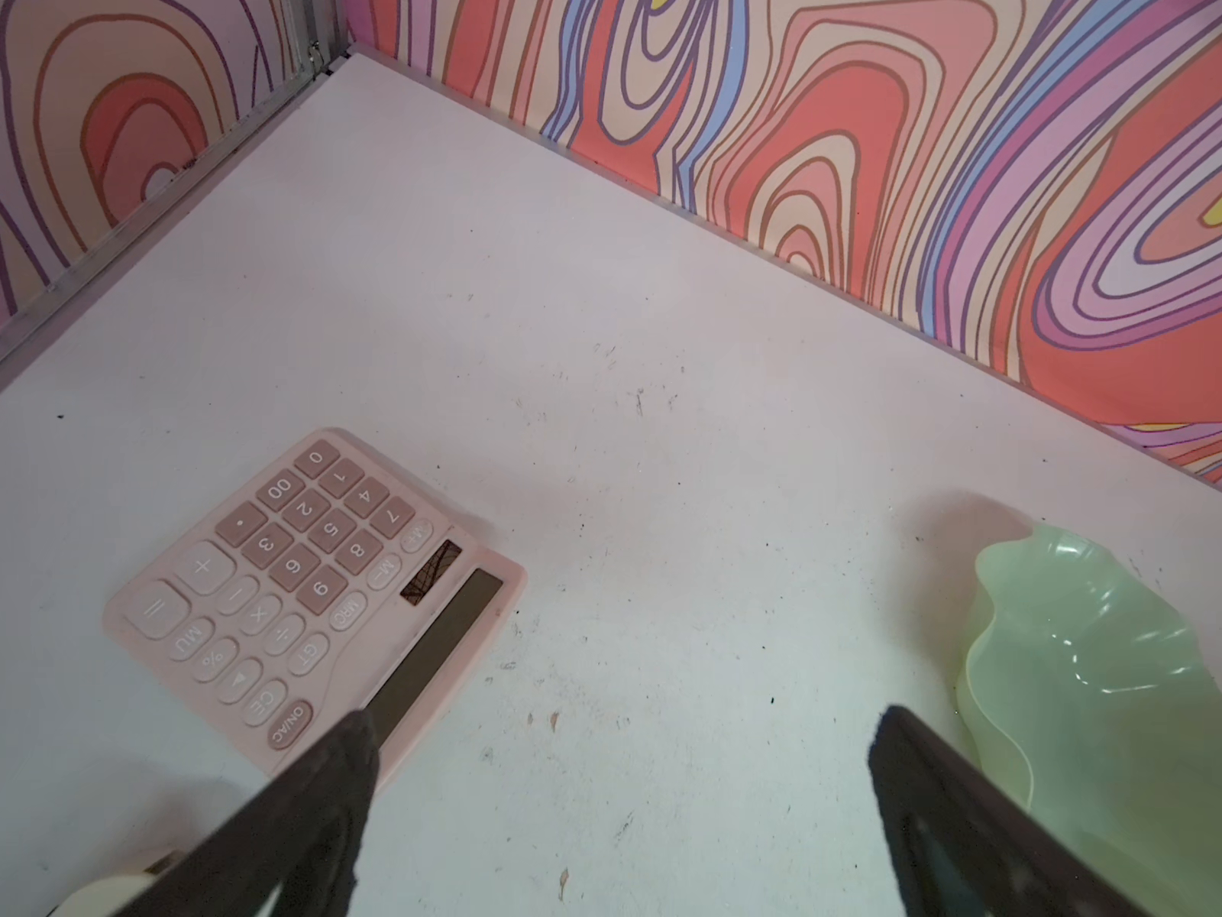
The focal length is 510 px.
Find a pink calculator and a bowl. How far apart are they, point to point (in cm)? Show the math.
Pink calculator: at (324, 603), depth ≈ 23.3 cm
Bowl: at (1108, 733), depth ≈ 37.3 cm
Difference in the image plane ≈ 50.6 cm
Depth difference = 37.3 - 23.3 = 14.0 cm
Total distance = sqrt(difference in the image plane^2 + depth difference^2) = sqrt(50.6^2 + 14.0^2) = 52.5 cm
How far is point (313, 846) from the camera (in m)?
0.078
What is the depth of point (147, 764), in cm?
21.0
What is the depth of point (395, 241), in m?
0.364
